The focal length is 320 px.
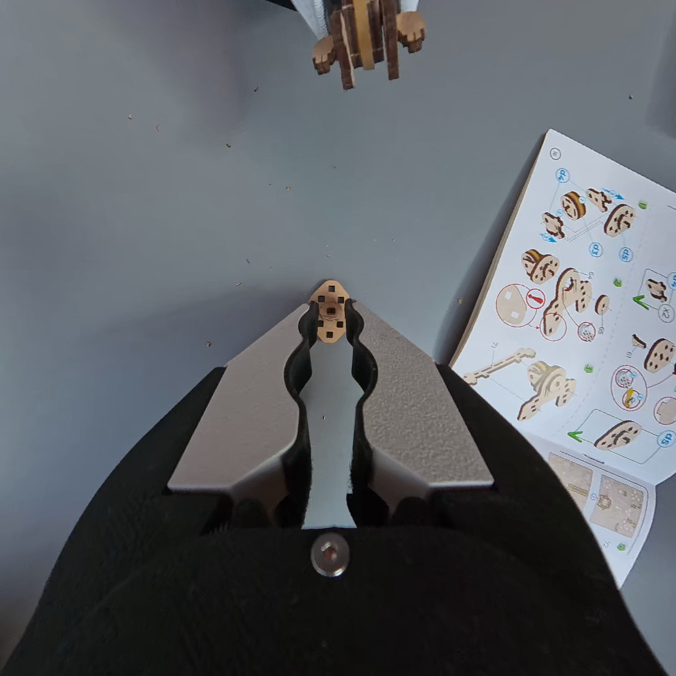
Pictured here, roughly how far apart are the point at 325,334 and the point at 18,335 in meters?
0.152

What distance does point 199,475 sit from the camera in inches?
2.60

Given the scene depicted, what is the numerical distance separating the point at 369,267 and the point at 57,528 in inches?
8.24

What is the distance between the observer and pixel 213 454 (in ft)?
0.230

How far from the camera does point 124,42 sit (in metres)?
0.152

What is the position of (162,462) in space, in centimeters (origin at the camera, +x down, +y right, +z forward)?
(2.7, -3.7, 6.8)

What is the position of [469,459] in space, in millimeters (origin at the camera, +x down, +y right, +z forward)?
(26, 28, 69)

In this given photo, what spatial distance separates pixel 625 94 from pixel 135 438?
31.8 centimetres

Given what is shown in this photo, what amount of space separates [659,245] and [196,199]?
0.810ft

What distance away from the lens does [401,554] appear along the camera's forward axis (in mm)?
51

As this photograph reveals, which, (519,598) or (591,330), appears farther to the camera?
(591,330)

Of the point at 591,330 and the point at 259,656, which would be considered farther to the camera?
the point at 591,330

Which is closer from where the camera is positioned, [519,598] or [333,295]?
[519,598]

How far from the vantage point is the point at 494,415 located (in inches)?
3.15

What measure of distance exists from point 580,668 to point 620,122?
23.9cm

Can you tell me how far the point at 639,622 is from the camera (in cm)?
19.1

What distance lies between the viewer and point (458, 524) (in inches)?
2.30

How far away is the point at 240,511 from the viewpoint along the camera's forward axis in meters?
0.059

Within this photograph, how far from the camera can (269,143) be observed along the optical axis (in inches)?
6.31

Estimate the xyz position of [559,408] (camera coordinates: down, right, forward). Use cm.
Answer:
(3.7, 11.6, 16.9)

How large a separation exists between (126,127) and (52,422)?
0.152 meters
